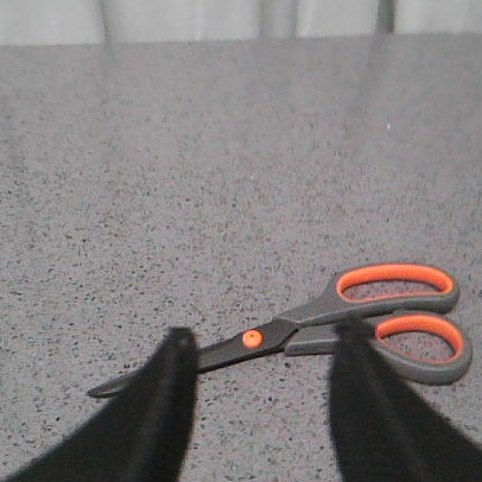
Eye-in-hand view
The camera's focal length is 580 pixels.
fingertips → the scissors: 191 mm
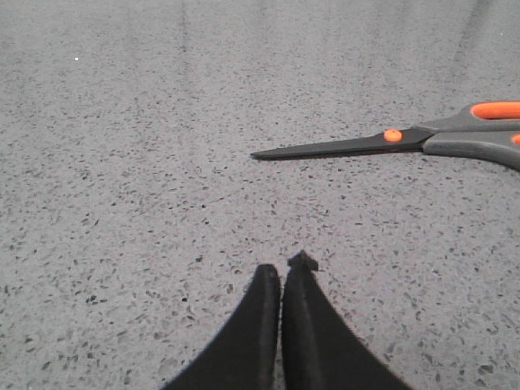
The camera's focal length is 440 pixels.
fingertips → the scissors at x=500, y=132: 195 mm
